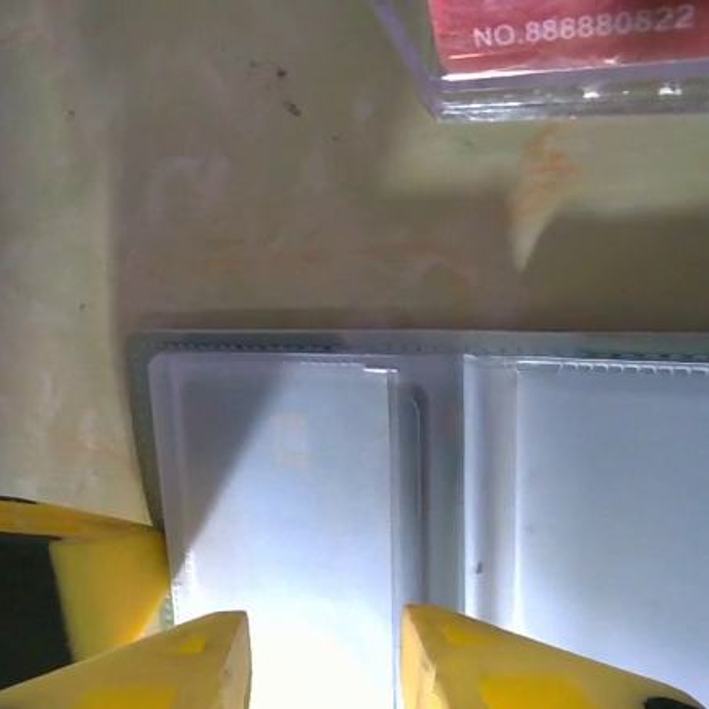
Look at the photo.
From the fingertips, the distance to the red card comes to 9 cm.
